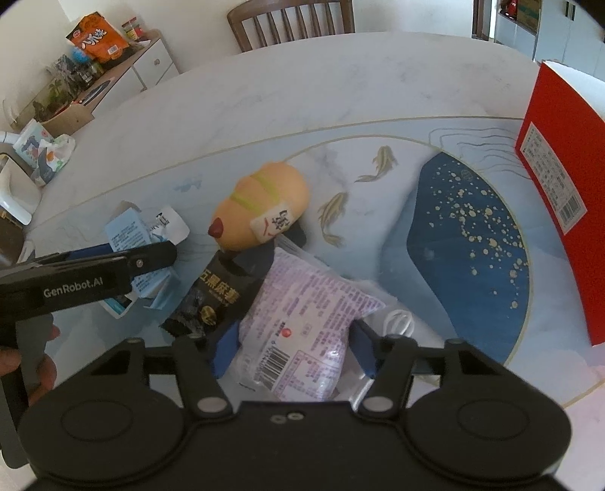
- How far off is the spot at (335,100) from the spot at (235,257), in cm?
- around 22.2 centimeters
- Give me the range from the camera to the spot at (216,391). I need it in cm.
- around 6.2 centimeters
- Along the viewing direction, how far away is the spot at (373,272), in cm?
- around 18.9 centimeters
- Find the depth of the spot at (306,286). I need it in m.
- around 0.134 meters
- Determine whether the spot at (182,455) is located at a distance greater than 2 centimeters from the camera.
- yes
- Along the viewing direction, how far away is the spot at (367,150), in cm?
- around 24.1 centimeters
